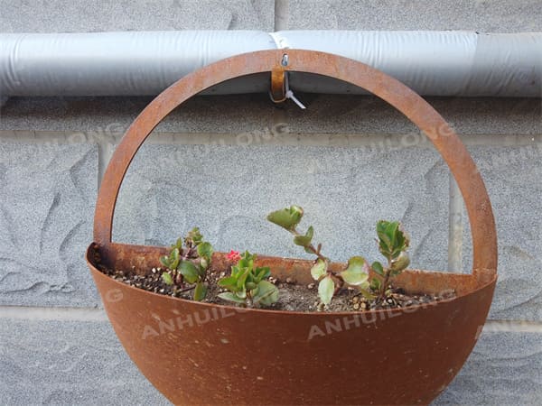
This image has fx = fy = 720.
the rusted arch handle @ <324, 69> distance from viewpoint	0.837 m
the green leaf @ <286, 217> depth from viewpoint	0.761 m
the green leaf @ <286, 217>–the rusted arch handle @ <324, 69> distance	0.194 m
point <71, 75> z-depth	0.951 m
